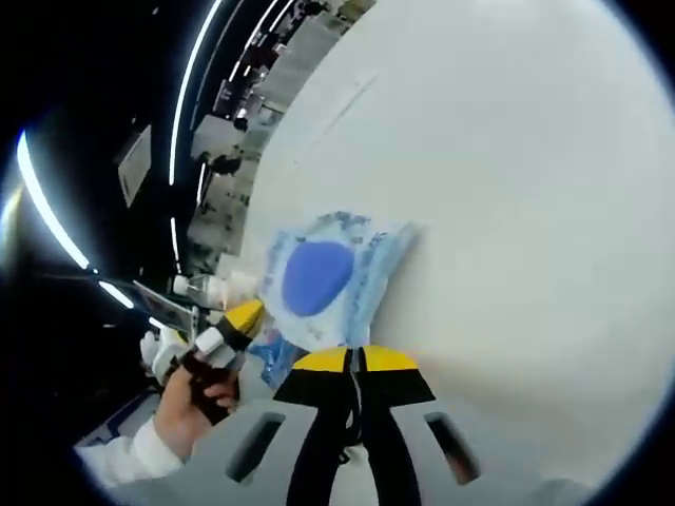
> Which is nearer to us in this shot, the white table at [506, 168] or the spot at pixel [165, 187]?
I'd say the white table at [506, 168].
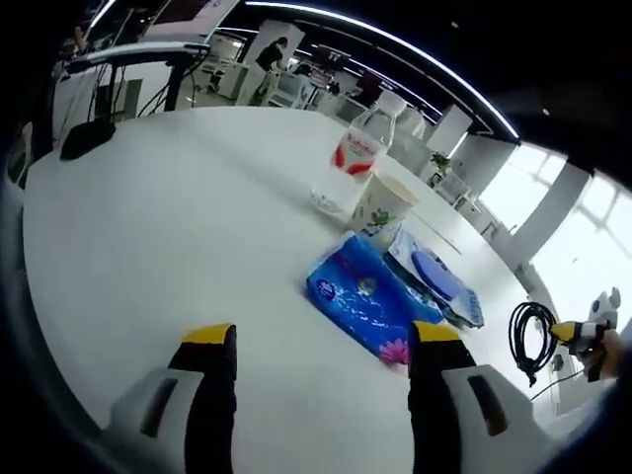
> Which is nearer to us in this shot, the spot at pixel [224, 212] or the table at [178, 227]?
I'd say the table at [178, 227].
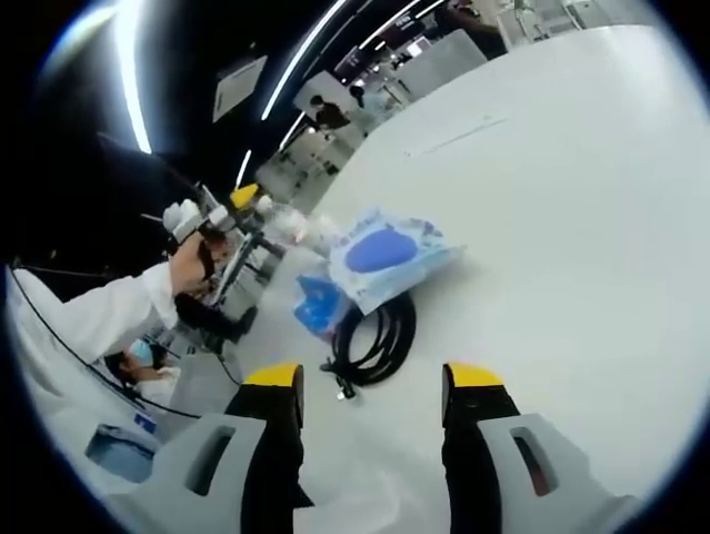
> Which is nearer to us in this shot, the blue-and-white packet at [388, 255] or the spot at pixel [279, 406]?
I'd say the spot at pixel [279, 406].
